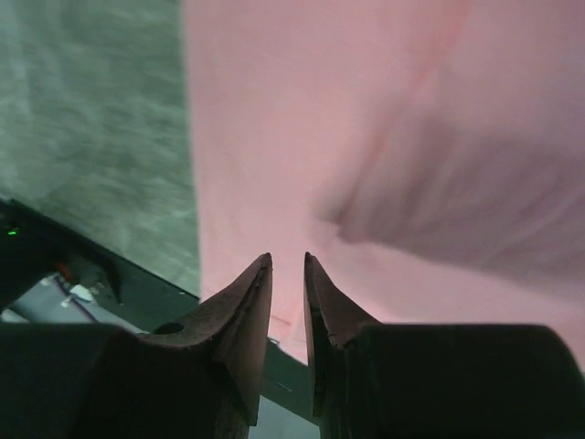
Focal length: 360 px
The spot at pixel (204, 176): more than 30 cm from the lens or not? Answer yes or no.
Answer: no
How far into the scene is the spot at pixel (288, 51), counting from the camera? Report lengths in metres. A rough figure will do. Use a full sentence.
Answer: Looking through the camera, the spot at pixel (288, 51) is about 0.12 m away.
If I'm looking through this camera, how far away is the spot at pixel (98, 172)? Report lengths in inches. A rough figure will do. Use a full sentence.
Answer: In camera coordinates, the spot at pixel (98, 172) has a depth of 9 in.
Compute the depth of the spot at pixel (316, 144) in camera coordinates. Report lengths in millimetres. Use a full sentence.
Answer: The estimated depth of the spot at pixel (316, 144) from the camera is 145 mm.
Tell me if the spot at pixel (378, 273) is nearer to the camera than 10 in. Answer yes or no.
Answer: yes
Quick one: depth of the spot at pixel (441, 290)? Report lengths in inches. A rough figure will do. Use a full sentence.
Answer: The spot at pixel (441, 290) lies at roughly 7 in from the camera.
